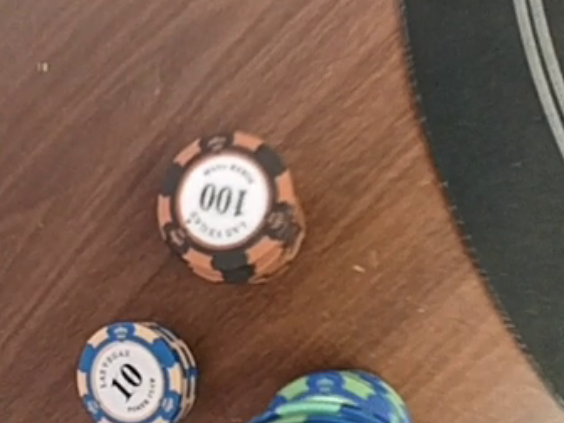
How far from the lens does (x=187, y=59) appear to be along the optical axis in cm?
21.7

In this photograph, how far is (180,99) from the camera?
214 mm

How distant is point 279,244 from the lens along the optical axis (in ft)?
0.512

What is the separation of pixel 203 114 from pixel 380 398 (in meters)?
0.121

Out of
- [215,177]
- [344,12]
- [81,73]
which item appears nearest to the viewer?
[215,177]

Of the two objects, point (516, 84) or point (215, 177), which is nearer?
point (215, 177)

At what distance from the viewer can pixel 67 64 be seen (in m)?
0.230

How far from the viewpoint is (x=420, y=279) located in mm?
183

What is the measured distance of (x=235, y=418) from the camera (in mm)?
188

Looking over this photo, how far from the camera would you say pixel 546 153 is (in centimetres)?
17.9

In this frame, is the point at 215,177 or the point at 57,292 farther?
the point at 57,292

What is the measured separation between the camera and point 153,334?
0.182m

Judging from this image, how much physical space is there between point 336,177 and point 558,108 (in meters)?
0.083

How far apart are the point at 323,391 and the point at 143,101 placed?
0.133 m

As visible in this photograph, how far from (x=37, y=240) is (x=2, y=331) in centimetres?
4.2

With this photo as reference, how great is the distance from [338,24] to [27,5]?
0.152m

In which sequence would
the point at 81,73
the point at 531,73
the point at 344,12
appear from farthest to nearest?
1. the point at 81,73
2. the point at 344,12
3. the point at 531,73

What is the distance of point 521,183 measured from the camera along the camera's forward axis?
179 millimetres

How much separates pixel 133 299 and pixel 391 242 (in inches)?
3.79

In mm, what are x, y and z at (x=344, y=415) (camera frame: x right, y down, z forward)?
(10, 34, 89)

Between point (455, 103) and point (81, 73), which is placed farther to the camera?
point (81, 73)

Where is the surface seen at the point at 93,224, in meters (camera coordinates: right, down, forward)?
(-0.074, 0.005, 0.213)

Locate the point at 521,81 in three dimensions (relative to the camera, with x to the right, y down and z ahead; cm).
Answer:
(8.5, -4.7, 18.5)
